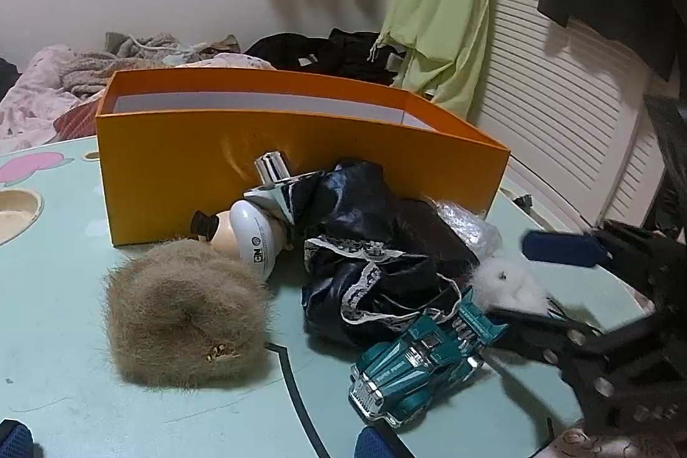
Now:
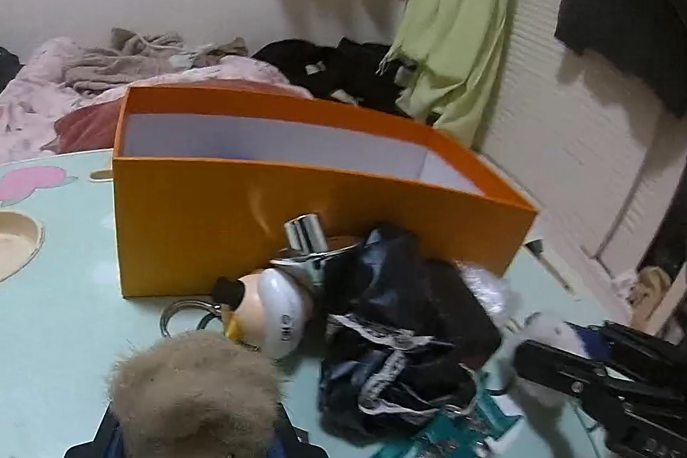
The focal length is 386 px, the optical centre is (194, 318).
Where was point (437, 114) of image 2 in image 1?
[429, 96]
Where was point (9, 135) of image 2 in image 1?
[10, 137]
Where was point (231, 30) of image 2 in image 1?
[223, 29]
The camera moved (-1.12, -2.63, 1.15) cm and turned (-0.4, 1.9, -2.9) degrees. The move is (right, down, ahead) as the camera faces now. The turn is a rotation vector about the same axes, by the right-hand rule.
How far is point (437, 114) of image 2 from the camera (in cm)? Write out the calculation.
Same point in image 1: (429, 96)
Lens distortion: too large to triangulate
Depth ~ 77.3 cm
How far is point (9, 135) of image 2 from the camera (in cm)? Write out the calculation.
Same point in image 1: (10, 137)
Lens distortion: too large to triangulate
Depth ~ 54.2 cm
